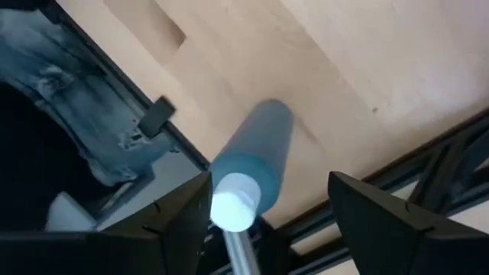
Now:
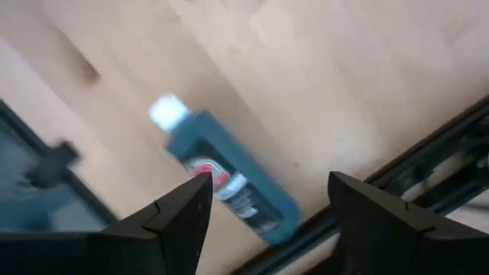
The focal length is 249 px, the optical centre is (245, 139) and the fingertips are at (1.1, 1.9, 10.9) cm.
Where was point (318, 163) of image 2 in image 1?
[402, 107]
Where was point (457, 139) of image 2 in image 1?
out of view
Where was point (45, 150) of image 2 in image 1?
[150, 105]
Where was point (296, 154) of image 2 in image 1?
[376, 100]
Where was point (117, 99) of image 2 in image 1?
[202, 59]
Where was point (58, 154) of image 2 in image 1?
[158, 111]
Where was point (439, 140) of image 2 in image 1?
out of view
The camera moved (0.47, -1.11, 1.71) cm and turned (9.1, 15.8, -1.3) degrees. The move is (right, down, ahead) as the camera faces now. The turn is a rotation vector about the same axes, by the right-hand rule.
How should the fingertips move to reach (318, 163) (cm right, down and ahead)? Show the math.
Match in image 1: (402, 107)
Lens distortion: small
Without the rotation = (402, 107) rotated by (-9.1, -15.8, 1.3) degrees = (318, 151)
Shift in y = 151 - 163 = -12 px
Pixels from centre = 151 - 139 = 12 px
Depth = (focal length * move down - pixels from centre * move ahead) / shift = (249 * (-1.11) - 12 * 1.71) / (-12) = (-276.39 - 20.52) / (-12) = -296.91 / (-12) = 24.7 cm
Right of the camera = (x - centre x) * depth / focal length = (318 - 245) * 24.7 / 249 = 7.2 cm
Down from the camera = (y - centre y) * depth / focal length = (163 - 139) * 24.7 / 249 = 2.4 cm
Offset = (right, down, depth) - fingertips = (7.2, 2.4, 24.7) - (1.1, 1.9, 10.9) = (6.1, 0.5, 13.8) cm
Would closing now pinch that exact spot? no
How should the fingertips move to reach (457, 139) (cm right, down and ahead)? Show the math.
Match in image 1: out of view, so can't triangulate
Depth by eye ~ 23.5 cm
Right of the camera ~ 20.2 cm
Down from the camera ~ 0.0 cm
Offset = (right, down, depth) - fingertips = (20.2, 0.0, 23.5) - (1.1, 1.9, 10.9) = (19.1, -1.9, 12.6) cm
Would closing now pinch that exact spot? no
